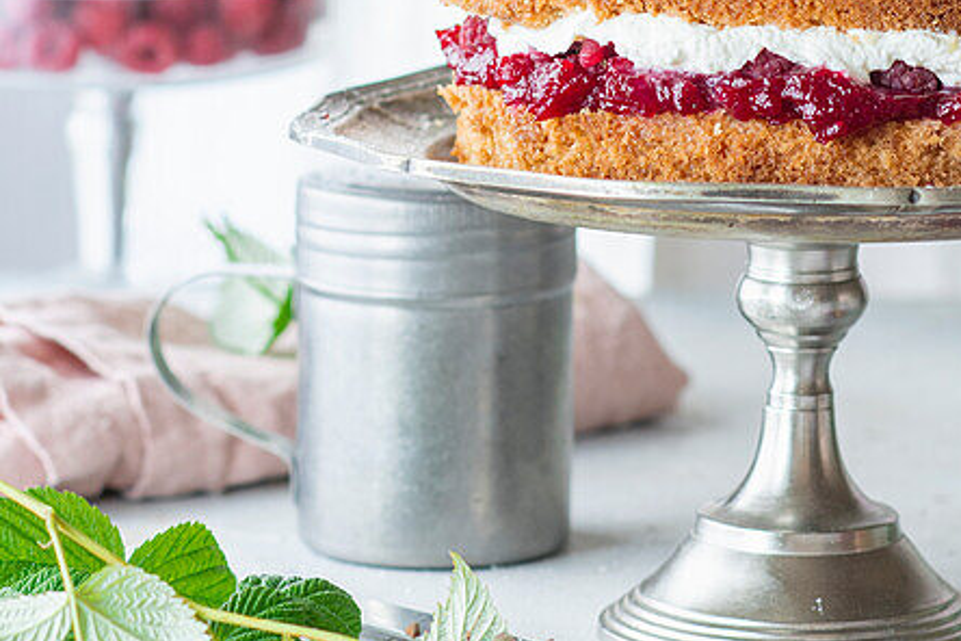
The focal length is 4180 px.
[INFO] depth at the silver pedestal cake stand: 113.3 cm.
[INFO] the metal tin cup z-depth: 117.3 cm.
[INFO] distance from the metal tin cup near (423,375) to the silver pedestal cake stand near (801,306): 11.6 cm.
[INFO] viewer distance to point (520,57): 111.0 cm.
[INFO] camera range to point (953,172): 108.1 cm.
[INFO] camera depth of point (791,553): 112.4 cm.
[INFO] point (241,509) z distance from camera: 123.7 cm.
